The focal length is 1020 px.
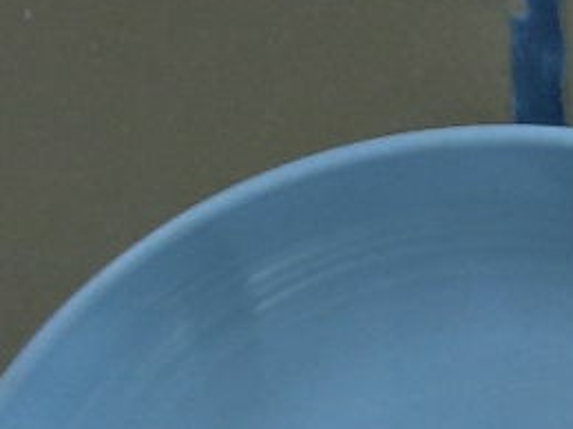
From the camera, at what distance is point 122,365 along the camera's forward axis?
0.586 ft

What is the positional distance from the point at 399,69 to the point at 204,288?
0.053 metres

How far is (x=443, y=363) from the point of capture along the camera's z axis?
17.5 cm

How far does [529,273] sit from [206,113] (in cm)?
6.8

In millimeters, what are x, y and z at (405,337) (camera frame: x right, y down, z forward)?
(21, 21, 177)

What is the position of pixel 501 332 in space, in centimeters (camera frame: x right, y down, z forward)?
(3.7, 2.0, 17.3)

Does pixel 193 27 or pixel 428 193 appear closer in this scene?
pixel 428 193

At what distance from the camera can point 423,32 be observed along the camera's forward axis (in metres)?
0.185

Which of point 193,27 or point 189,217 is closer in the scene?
point 189,217

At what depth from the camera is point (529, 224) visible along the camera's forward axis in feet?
0.536

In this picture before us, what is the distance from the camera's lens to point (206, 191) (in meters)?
0.194

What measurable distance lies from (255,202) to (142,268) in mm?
22

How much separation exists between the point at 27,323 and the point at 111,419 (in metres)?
0.031

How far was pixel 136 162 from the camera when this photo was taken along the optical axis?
7.83 inches

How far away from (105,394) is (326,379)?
0.038 metres

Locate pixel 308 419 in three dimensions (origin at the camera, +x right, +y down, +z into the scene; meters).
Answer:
(0.004, 0.036, 0.181)

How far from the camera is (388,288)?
0.576ft

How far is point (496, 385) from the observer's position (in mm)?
173

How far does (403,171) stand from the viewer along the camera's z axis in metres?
0.161

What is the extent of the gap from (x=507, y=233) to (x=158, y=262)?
5.7cm
